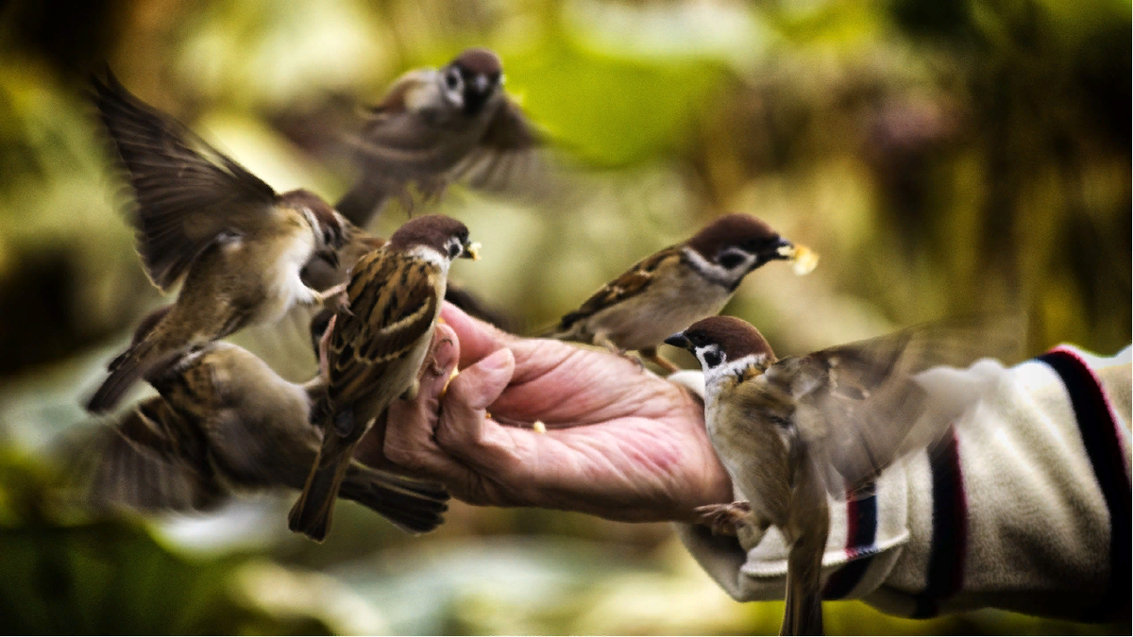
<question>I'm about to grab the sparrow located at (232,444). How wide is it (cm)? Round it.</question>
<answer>6 centimeters.</answer>
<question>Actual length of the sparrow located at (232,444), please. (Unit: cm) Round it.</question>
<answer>14 centimeters.</answer>
